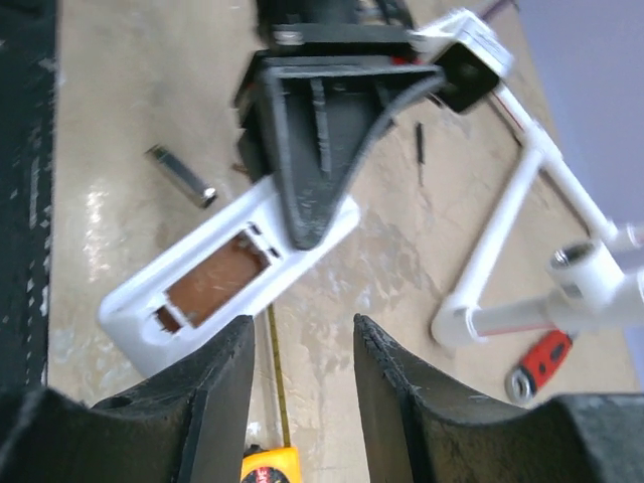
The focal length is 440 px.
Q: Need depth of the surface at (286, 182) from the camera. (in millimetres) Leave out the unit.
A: 200
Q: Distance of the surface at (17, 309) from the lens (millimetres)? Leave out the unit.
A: 243
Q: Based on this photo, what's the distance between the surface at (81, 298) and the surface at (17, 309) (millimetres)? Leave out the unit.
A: 33
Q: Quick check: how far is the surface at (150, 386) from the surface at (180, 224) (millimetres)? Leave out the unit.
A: 245
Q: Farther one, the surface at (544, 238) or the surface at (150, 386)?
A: surface at (544, 238)
